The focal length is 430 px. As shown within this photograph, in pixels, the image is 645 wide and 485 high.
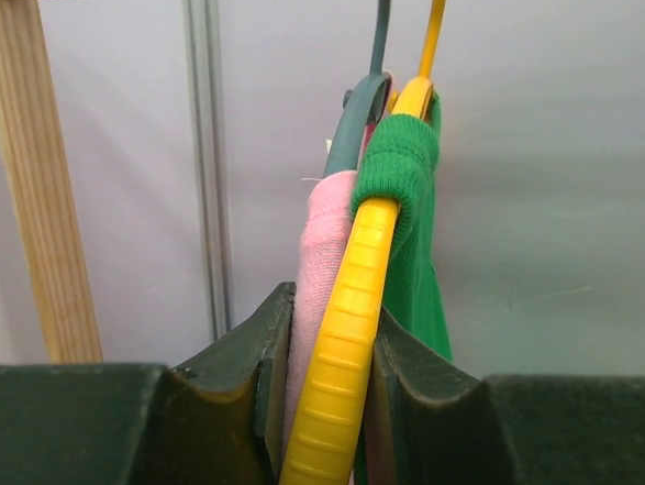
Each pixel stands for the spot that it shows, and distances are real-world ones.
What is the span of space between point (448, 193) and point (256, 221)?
0.266 metres

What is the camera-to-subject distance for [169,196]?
1.857 ft

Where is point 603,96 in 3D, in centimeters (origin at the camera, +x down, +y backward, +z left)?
(-11.7, -33.6, -22.5)

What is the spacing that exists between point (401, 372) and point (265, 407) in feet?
0.085

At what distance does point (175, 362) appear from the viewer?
0.626m

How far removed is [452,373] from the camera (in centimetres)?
7.8

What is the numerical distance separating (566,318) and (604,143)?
16.0 centimetres

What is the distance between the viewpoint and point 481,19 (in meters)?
0.371

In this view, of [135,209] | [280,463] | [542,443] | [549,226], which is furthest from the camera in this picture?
[135,209]

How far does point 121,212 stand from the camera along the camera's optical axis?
0.514 metres

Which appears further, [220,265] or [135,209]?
[220,265]

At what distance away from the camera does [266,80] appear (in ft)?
1.690

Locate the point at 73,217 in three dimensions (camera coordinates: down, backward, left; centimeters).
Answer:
(-2.3, -40.0, 23.2)

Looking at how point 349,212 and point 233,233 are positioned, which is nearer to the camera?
point 349,212

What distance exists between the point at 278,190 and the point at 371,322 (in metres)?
0.462

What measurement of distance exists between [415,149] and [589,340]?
1.169 ft

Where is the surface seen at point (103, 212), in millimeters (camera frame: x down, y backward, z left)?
(-34, -495, 252)

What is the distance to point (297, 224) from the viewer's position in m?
0.546

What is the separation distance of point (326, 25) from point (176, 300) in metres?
0.407

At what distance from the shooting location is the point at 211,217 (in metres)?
0.603

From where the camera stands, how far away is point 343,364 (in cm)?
9.2

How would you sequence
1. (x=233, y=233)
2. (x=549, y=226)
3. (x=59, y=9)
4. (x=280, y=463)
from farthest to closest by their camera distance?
(x=233, y=233)
(x=59, y=9)
(x=549, y=226)
(x=280, y=463)

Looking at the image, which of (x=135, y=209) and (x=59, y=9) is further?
(x=135, y=209)
